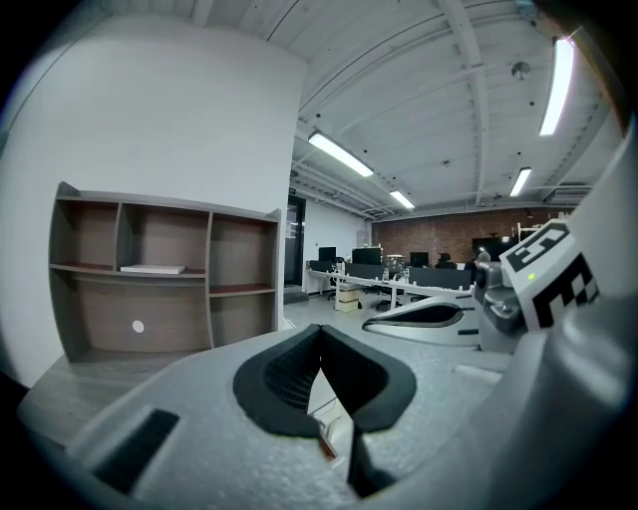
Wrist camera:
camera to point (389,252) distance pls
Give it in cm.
520 cm
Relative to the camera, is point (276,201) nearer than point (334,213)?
Yes
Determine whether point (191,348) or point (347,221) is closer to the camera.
Point (191,348)
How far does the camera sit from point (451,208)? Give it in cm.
363 cm
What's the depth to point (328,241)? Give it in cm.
442 cm
